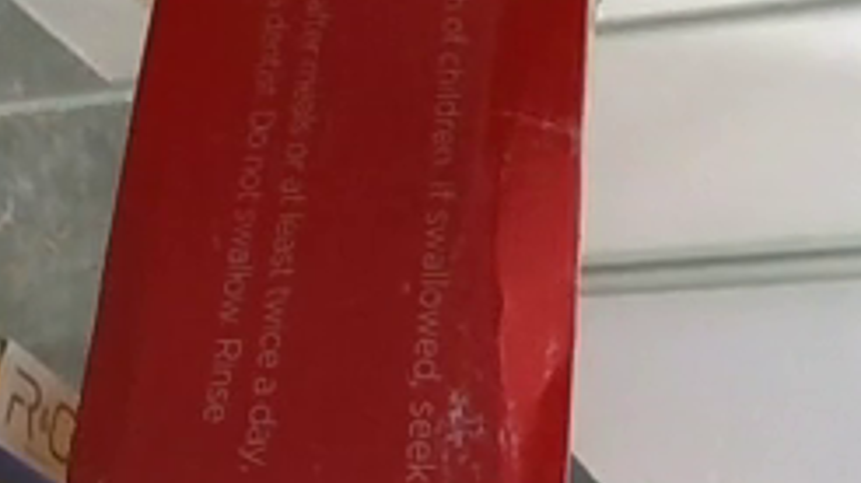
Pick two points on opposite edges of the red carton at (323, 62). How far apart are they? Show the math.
Physical span ≈ 3.8 cm
Edges: (146, 52), (587, 77)
Apparent span = √((587 - 146)² + (77 - 52)²) = 442 px
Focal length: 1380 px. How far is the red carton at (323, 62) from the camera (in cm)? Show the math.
Distance = focal length × physical span / apparent span = 1380 × 3.8 / 442 = 11.9 cm
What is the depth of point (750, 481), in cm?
104.3
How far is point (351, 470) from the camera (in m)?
0.102
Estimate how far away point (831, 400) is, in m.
1.043
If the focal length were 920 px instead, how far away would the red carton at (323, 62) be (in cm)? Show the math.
Distance = focal length × physical span / apparent span = 920 × 3.8 / 442 = 7.9 cm
